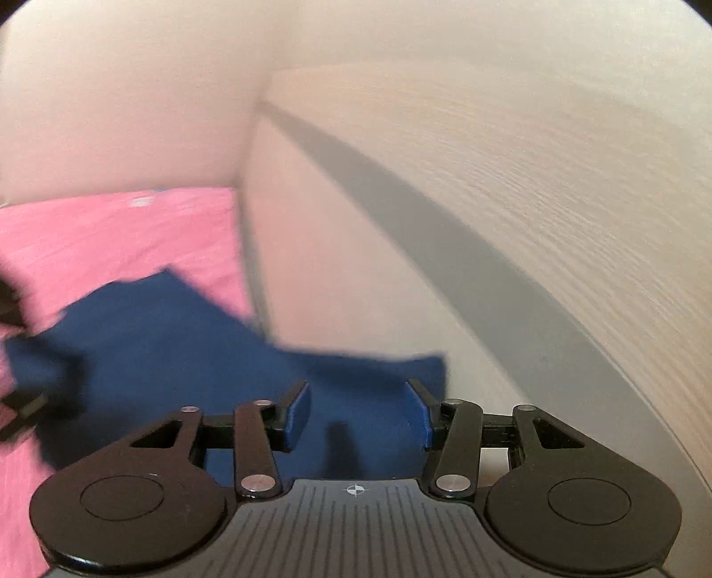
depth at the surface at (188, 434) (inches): 2.8
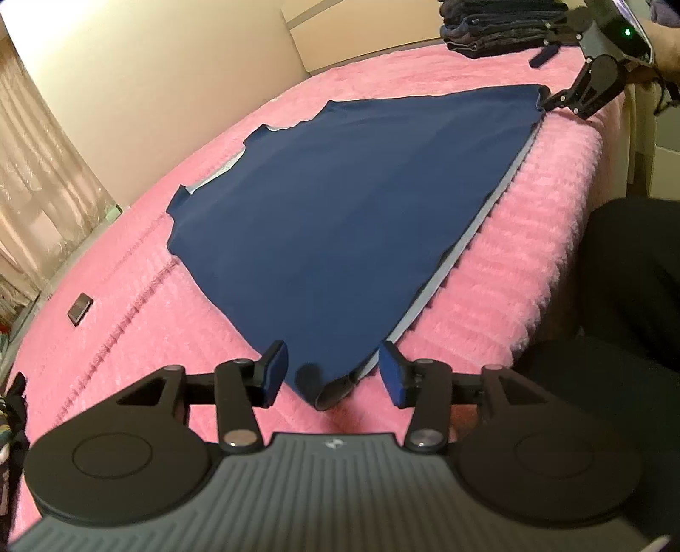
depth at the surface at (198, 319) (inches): 11.9
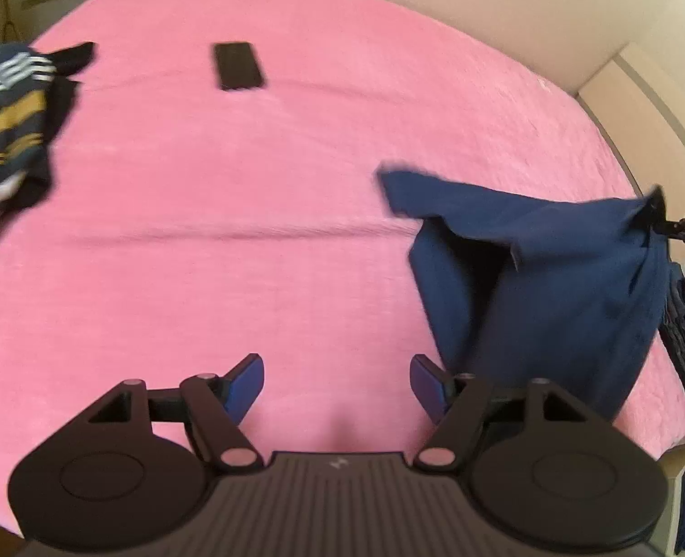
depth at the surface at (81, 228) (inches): 12.3
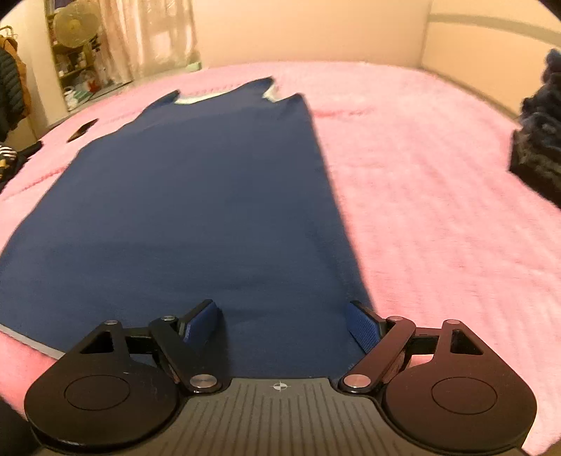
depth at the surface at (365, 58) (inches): 43.3
